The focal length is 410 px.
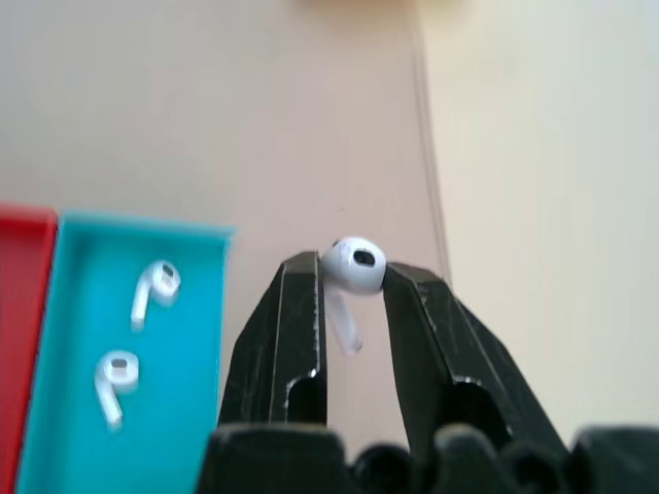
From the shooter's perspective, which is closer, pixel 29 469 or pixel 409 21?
pixel 29 469

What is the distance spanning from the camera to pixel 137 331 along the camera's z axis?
18.9cm

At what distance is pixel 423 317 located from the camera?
7.0cm

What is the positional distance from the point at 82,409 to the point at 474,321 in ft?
0.574

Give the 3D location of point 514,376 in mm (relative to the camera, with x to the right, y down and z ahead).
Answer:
(30, 21, 64)

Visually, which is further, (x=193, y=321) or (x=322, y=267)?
(x=193, y=321)

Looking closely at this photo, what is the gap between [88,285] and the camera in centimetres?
18.3

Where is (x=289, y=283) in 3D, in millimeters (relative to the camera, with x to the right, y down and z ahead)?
(-6, 7, 80)

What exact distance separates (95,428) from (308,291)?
0.506 feet

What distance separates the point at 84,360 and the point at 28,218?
0.215 ft

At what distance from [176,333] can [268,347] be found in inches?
5.87

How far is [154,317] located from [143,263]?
0.027 metres

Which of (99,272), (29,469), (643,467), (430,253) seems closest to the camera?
(643,467)

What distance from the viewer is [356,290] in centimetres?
9.6

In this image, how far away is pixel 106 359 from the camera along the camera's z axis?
0.584 ft

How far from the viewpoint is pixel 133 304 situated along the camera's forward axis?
0.190m

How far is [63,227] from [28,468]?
0.313 feet

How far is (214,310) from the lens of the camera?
0.207 m

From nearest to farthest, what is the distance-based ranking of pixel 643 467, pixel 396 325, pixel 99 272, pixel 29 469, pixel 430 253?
pixel 643 467
pixel 396 325
pixel 29 469
pixel 99 272
pixel 430 253

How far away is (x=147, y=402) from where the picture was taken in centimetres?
18.6

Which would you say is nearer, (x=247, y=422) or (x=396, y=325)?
(x=247, y=422)

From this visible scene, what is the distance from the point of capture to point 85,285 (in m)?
0.182

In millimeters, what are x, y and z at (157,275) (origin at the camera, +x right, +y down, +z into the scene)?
(-79, 14, 193)
